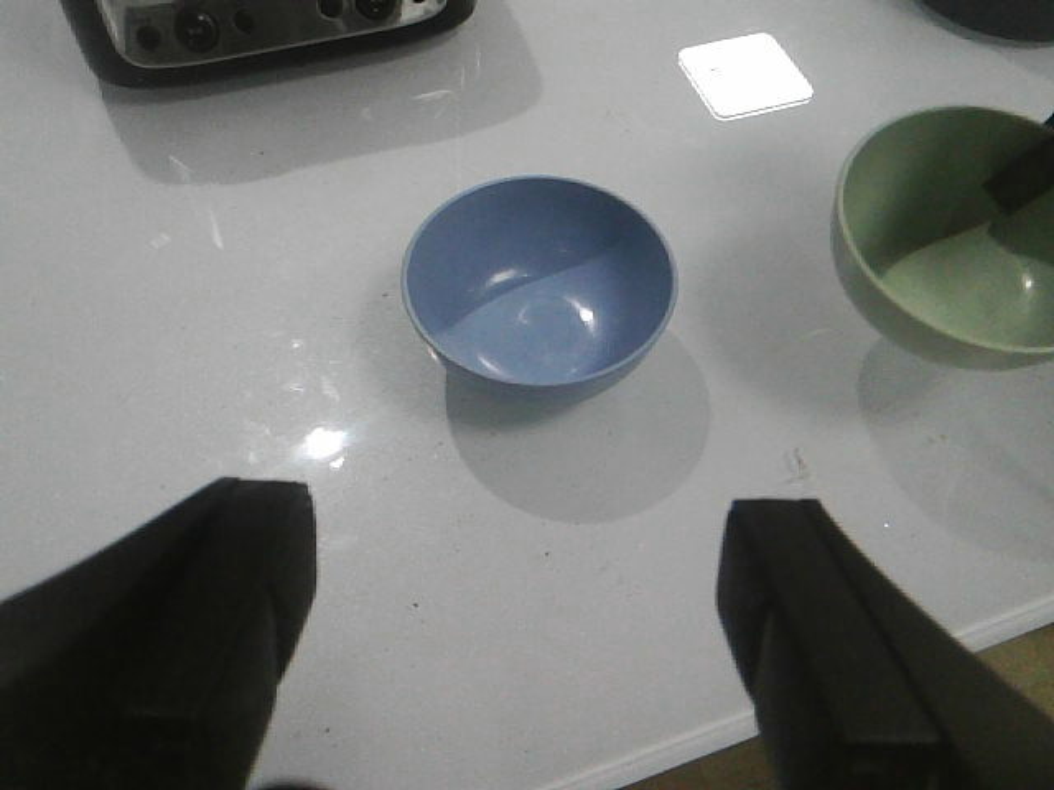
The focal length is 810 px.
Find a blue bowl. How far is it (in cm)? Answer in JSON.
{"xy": [539, 280], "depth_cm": 45.6}
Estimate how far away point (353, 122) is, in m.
0.54
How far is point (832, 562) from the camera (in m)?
0.09
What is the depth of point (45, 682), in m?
0.07
